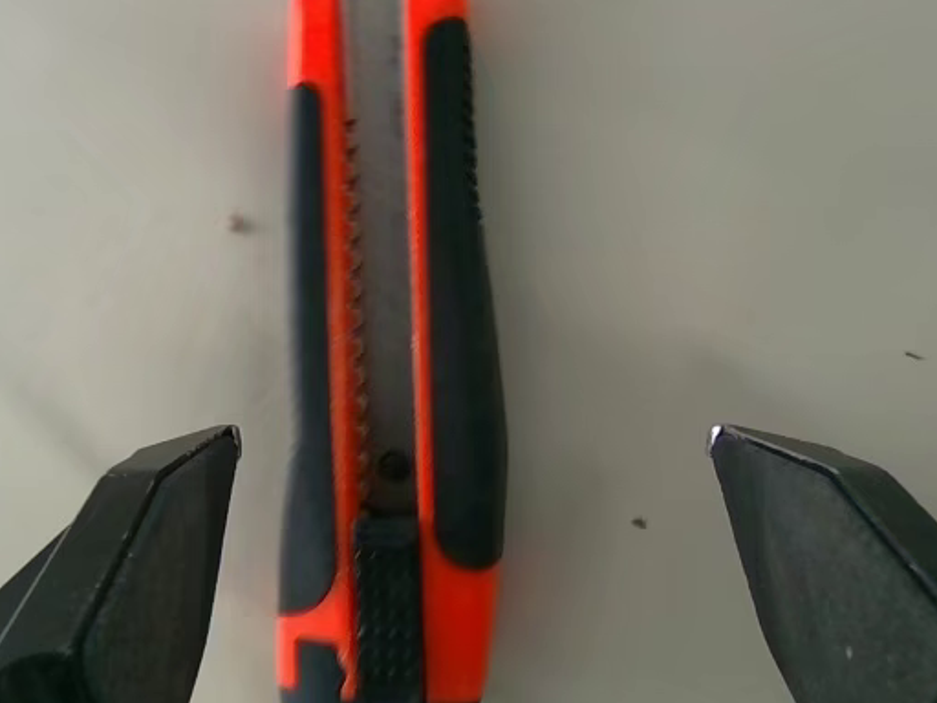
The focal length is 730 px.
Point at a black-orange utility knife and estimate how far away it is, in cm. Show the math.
Position in the image: (388, 394)
Opposite edges: (295, 385), (502, 388)
Size in pixels = sqrt((502 - 295)^2 + (388 - 385)^2) = 207 px
Actual size: about 3.0 cm
Depth = focal length * actual size / size in pixels = 730 * 3.0 / 207 = 10.6 cm
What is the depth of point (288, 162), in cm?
11.6
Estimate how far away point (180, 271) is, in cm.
11.7
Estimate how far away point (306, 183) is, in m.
0.11
